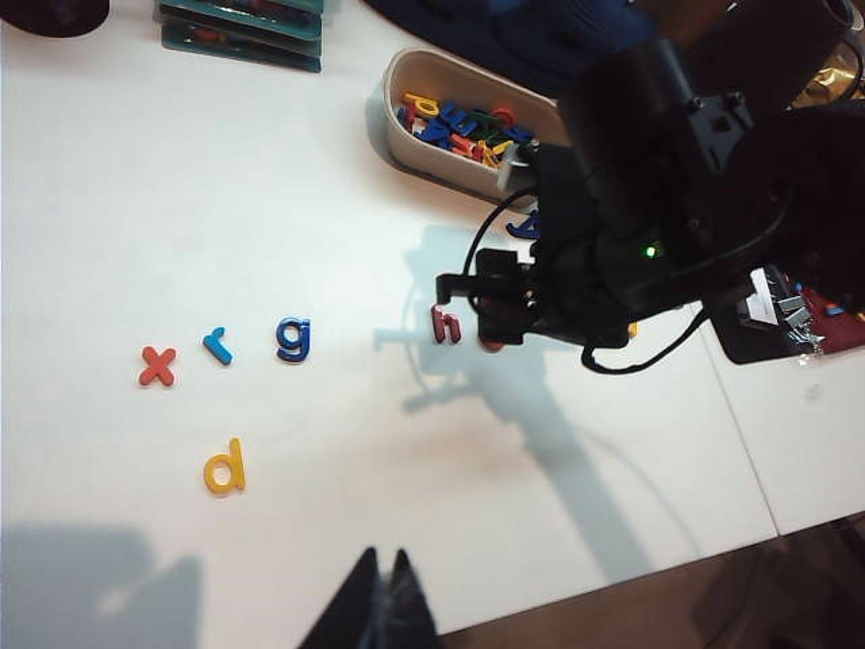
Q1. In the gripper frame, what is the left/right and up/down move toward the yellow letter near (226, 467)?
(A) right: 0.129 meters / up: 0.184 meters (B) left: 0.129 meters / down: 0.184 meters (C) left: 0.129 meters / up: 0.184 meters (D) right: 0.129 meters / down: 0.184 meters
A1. B

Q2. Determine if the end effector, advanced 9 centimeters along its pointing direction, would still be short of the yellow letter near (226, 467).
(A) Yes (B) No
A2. A

